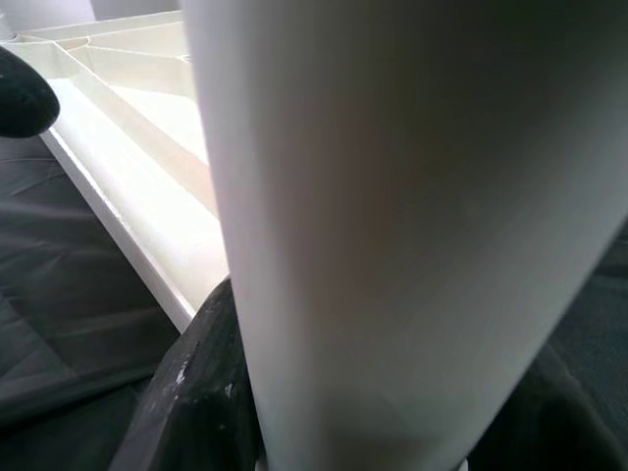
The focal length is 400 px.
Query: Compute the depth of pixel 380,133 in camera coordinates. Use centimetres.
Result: The depth is 4.4 cm.
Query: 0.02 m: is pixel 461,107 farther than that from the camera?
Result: Yes.
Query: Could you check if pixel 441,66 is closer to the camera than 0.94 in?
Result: No.
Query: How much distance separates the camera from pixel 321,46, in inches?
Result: Roughly 1.7 in.
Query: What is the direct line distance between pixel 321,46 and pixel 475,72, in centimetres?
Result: roughly 1.6 cm
